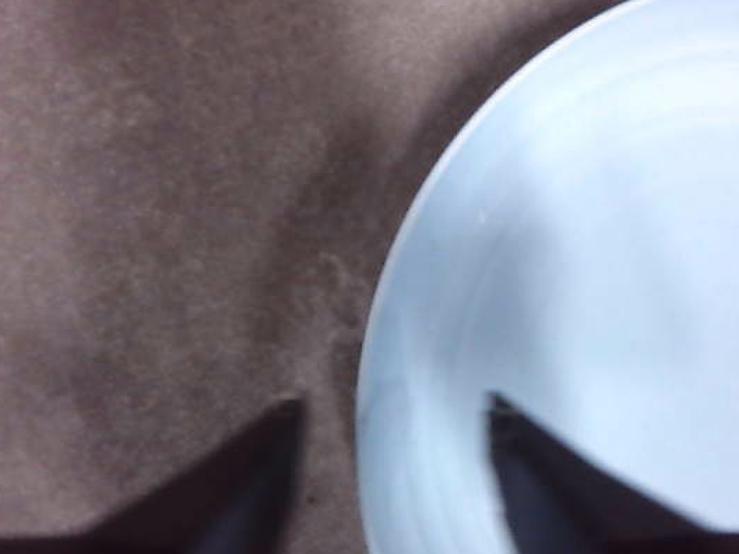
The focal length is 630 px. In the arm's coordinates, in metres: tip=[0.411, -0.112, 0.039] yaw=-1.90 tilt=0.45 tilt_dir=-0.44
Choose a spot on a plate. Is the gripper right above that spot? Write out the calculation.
Plate: at (609, 260)
Spot straight below the gripper: (391, 405)
Error right in the picture ≈ 0.056 m
Error up in the picture ≈ 0.035 m
Picture right, in the arm's axes = (cos(yaw), sin(yaw)) = (cos(-1.90), sin(-1.90)) = (-0.323, -0.946)
Picture up, in the arm's axes = (-sin(yaw), cos(yaw)) = (0.946, -0.323)
Move = error right × picture right + error up × picture up = 0.056 × (-0.323, -0.946) + 0.035 × (0.946, -0.323) = (0.015, -0.064) m
Target = tip + move = (0.411, -0.112) + (0.015, -0.064) = (0.426, -0.176) m
Length of the move = √(0.015² + (-0.064)²) = 0.066 m
Lined up (within 0.02 m)? 0.066 ≥ 0.02, so no
